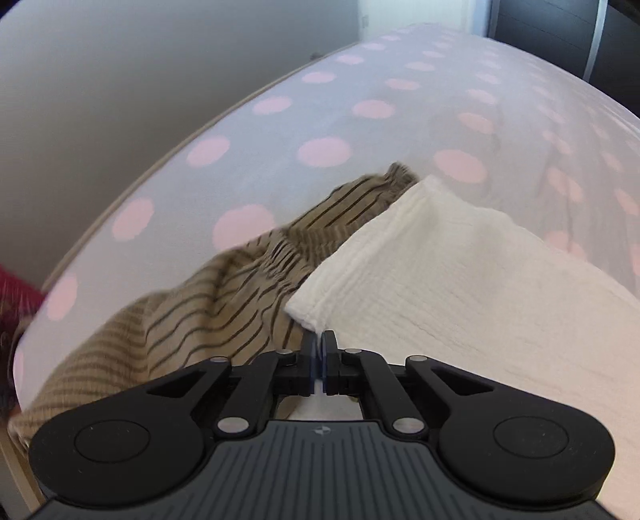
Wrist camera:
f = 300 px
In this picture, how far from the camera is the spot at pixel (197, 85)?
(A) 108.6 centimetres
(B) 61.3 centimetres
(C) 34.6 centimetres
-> A
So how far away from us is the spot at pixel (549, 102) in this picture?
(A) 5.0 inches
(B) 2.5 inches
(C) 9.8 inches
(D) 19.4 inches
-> D
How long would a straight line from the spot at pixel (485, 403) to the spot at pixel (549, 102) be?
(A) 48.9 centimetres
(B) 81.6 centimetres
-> B
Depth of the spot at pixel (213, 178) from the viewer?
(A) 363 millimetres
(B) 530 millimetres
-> A
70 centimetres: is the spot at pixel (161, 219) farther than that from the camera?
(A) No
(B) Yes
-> A
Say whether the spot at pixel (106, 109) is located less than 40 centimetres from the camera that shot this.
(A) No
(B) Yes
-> A
